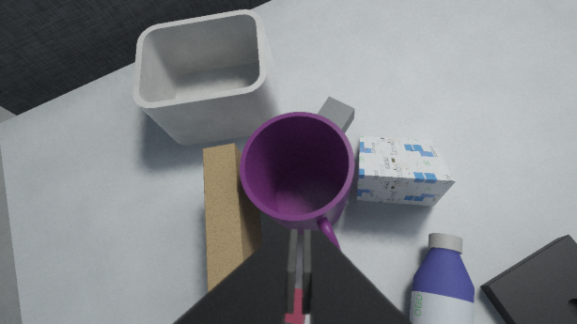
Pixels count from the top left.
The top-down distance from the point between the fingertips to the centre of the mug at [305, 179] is 9 cm.
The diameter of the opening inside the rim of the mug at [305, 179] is 9 cm.
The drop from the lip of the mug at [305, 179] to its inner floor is 11 cm.
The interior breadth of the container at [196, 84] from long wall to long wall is 9 cm.
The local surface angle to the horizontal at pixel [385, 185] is 90 degrees.
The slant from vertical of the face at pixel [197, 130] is 0 degrees.
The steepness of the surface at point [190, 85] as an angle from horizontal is 0 degrees.
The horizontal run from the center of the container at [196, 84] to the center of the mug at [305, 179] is 17 cm.
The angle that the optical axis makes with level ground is 68 degrees.
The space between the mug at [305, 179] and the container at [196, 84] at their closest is 5 cm.
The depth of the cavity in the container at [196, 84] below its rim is 9 cm.
